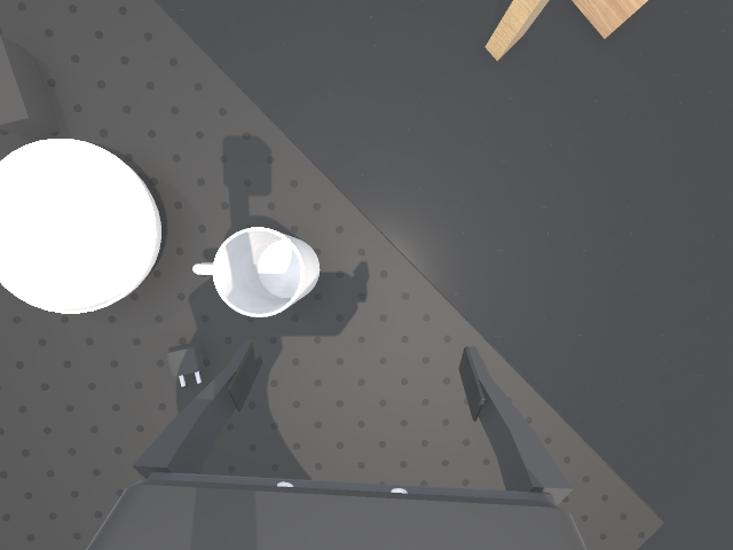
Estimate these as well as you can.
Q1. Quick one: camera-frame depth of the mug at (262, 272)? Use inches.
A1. 13.0 inches.

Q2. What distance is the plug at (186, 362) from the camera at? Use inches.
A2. 12.6 inches.

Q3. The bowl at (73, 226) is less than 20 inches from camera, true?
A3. Yes.

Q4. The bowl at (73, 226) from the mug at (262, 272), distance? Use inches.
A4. 8.8 inches.

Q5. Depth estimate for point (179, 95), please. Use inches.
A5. 12.6 inches.

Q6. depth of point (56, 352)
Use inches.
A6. 12.9 inches.

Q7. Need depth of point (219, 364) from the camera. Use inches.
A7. 13.3 inches.

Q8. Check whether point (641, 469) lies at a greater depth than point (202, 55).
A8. Yes.

